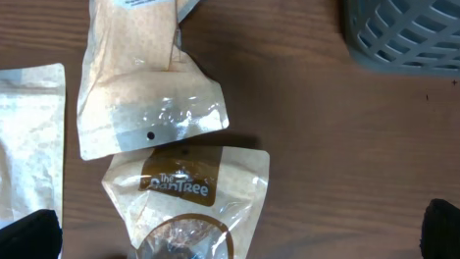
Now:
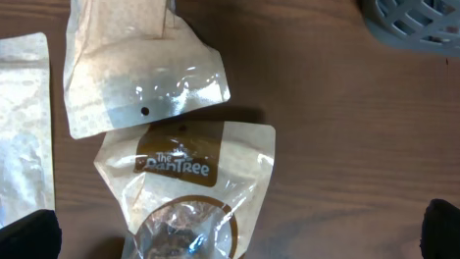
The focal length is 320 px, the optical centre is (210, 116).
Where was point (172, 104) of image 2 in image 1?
[175, 130]
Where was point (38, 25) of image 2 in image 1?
[57, 57]
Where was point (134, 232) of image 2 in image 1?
[137, 246]
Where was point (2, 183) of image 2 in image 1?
[15, 199]
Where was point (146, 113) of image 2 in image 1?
[152, 137]
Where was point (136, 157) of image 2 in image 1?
[141, 177]
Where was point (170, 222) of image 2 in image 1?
[170, 239]
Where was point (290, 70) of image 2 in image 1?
[284, 101]
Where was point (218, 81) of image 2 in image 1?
[218, 110]
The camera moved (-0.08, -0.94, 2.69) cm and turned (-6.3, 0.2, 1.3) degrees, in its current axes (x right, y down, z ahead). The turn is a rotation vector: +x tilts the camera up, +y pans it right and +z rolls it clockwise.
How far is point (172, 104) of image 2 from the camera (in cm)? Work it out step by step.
In image 1: (175, 130)
Lens distortion: small
With the camera's turn undone = (175, 130) rotated by (6.3, -0.2, -1.3) degrees = (174, 96)
Shift in y = 96 − 104 = -8 px, too small to triangulate
Depth by eye ≈ 28.3 cm
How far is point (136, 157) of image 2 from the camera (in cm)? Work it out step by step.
In image 1: (141, 177)
Lens distortion: small
With the camera's turn undone = (141, 177) rotated by (6.3, -0.2, -1.3) degrees = (142, 143)
Shift in y = 143 − 157 = -14 px
Pixels from centre = 143 − 116 = 27 px
Depth = (focal length × move down − pixels from centre × move ahead) / shift = (320 × (-0.94) − 27 × 2.69) / (-14) = (-300.8 − 72.63) / (-14) = -373.43 / (-14) = 26.7 cm
